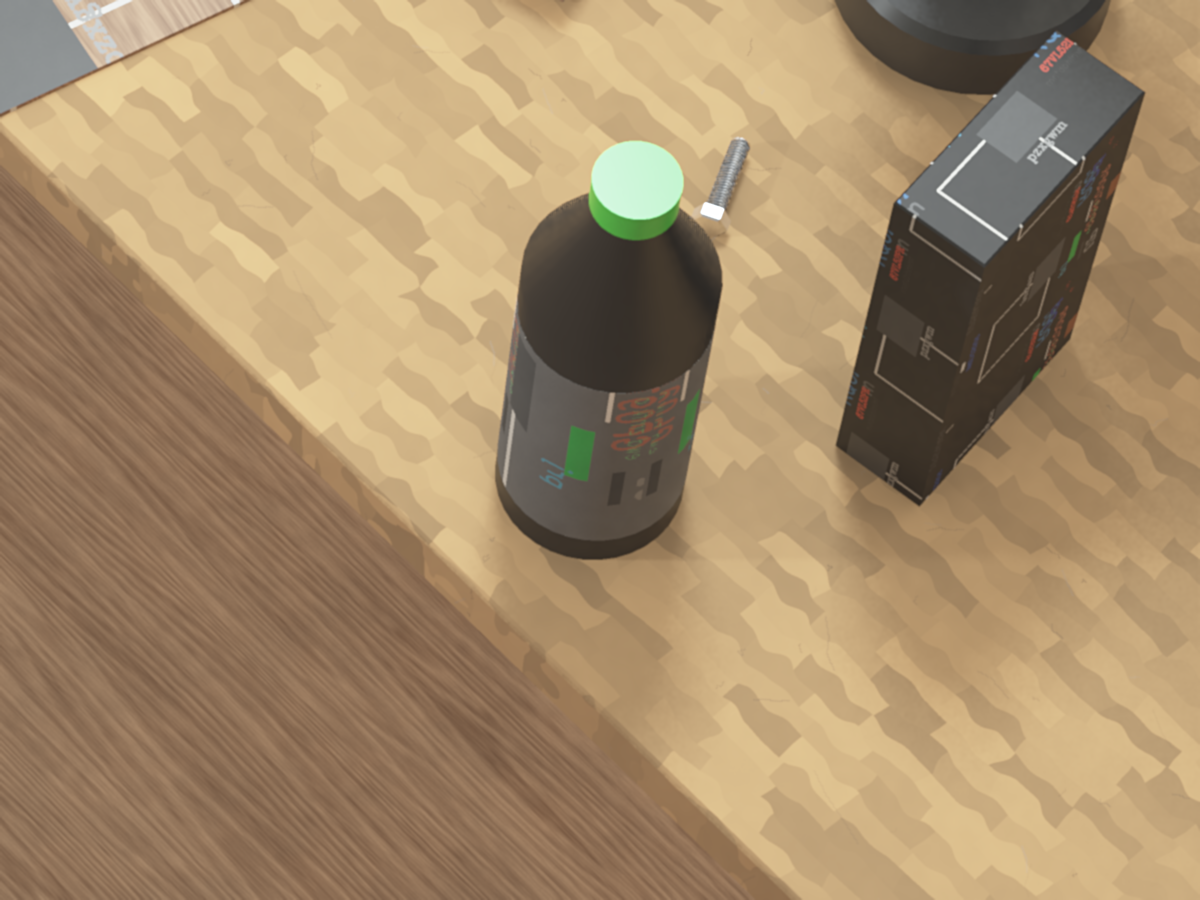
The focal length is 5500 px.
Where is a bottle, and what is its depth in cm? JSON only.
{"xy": [608, 361], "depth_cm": 183.3}
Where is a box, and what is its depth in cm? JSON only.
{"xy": [987, 266], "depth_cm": 183.3}
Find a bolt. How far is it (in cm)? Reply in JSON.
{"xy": [722, 190], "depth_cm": 202.4}
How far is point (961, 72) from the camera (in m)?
2.047
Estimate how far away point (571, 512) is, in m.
1.926
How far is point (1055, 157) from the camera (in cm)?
185.3
